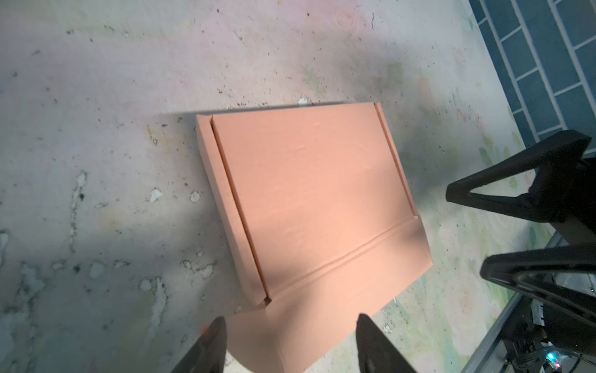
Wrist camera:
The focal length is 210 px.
Give me the range from the camera to the box near (309, 200).
Answer: Approximately 13.6 cm.
Guess how far the spot at (66, 238) is from the lens.
Answer: Approximately 11.4 cm.
What's the distance between the spot at (173, 183) and the box near (309, 200)?
Answer: Approximately 9.2 cm.
How far is the spot at (305, 234) located from the spot at (248, 202)?
Answer: Approximately 4.0 cm.
How far into the scene is the spot at (173, 183), counting from the camera?
Answer: Approximately 14.2 cm.
what depth is the spot at (327, 43) at
Answer: Approximately 23.6 cm.
Could you check which is nearer to the camera, the spot at (329, 39) or the spot at (174, 31)?
Answer: The spot at (174, 31).
